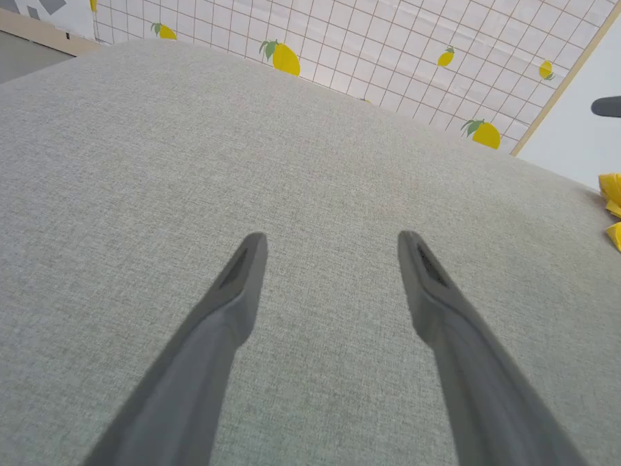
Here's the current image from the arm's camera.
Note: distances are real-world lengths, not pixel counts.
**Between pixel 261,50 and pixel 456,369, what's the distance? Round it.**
95cm

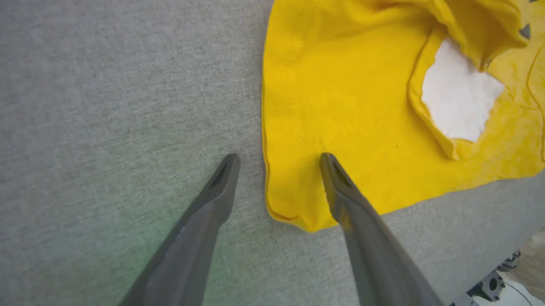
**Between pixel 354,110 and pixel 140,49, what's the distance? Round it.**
10cm

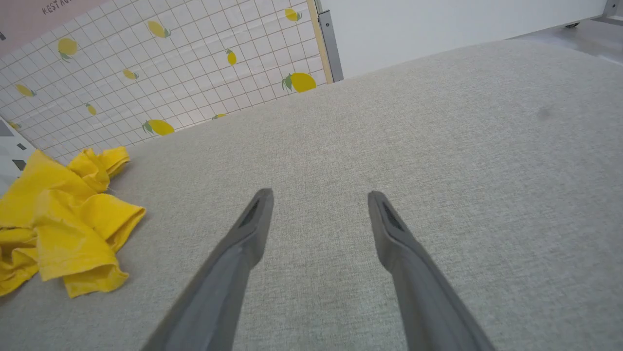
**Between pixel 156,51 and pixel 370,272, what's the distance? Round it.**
93cm

